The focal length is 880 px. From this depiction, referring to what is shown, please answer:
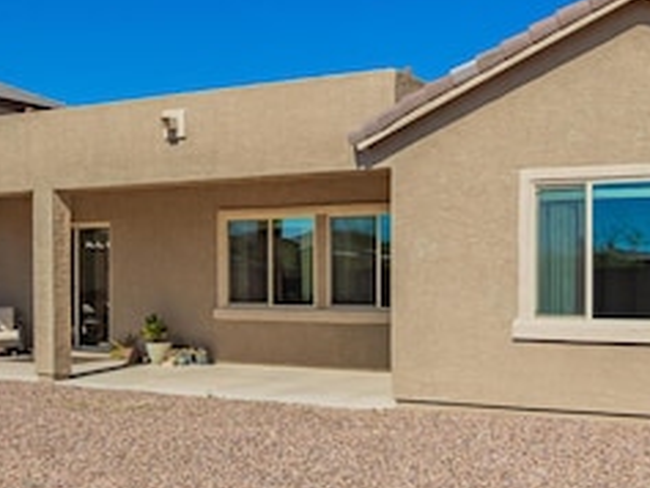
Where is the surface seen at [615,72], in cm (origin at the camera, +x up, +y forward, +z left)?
(197, 1014, -338)

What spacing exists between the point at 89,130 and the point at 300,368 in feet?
17.7

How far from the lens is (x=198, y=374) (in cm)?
1521

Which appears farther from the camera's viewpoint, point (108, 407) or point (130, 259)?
point (130, 259)

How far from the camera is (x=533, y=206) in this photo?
1053cm

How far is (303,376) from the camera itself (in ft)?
48.0

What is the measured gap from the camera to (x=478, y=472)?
26.4ft

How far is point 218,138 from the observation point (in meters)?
13.4

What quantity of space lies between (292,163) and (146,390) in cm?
415

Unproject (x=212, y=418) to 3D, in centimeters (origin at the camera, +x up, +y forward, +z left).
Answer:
(-222, 1120, 140)

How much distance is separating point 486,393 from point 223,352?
6.87m

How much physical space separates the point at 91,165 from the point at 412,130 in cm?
601

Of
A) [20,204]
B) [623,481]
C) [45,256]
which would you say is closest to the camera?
[623,481]

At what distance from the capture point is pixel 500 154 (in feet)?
35.4

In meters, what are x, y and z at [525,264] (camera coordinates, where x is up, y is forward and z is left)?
(-0.26, 10.54, -2.43)

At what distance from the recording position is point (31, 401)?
42.7 feet

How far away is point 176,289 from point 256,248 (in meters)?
1.97

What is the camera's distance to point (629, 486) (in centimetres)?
738

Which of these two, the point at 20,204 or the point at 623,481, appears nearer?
the point at 623,481

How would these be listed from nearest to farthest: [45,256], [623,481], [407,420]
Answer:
1. [623,481]
2. [407,420]
3. [45,256]

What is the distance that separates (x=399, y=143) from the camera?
1155cm

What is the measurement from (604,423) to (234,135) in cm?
670

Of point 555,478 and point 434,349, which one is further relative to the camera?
point 434,349
